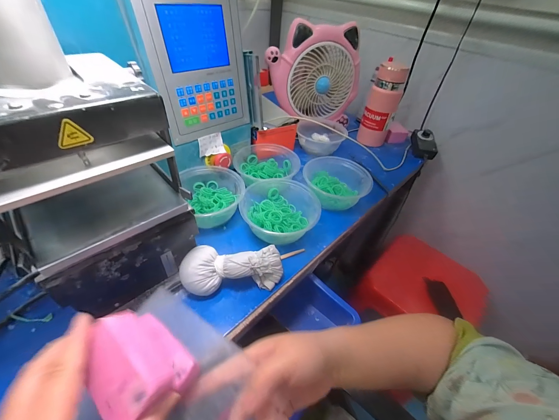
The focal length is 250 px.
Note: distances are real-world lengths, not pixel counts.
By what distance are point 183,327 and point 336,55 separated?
65.9 cm

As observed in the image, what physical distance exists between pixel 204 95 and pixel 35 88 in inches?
9.81

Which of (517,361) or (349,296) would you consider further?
(349,296)

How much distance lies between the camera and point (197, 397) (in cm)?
21.6

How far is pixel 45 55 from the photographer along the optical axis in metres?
0.198

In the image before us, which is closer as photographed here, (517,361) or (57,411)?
(57,411)

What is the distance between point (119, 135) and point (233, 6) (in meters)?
0.334

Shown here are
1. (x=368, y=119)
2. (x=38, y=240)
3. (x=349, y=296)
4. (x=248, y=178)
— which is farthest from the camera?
(x=349, y=296)

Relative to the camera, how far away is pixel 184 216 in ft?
1.008

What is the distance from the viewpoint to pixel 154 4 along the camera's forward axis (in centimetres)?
32.7

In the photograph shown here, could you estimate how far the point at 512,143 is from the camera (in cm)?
43.3

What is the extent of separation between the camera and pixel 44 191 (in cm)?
18.5

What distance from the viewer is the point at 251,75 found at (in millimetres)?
489

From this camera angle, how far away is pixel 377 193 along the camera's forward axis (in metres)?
0.539

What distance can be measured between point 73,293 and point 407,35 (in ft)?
2.880

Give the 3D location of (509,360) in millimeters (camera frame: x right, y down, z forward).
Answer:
(241, 158, 259)

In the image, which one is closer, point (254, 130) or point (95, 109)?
point (95, 109)

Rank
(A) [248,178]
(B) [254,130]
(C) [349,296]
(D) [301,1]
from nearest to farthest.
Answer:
1. (A) [248,178]
2. (B) [254,130]
3. (D) [301,1]
4. (C) [349,296]

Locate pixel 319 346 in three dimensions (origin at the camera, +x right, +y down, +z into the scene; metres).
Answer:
(0.038, 0.131, 0.237)

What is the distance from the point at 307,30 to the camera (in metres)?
0.570

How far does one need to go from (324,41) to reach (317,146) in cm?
23.9

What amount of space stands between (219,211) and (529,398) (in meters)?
0.410

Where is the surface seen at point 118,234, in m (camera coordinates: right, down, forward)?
(-0.159, 0.025, 0.244)
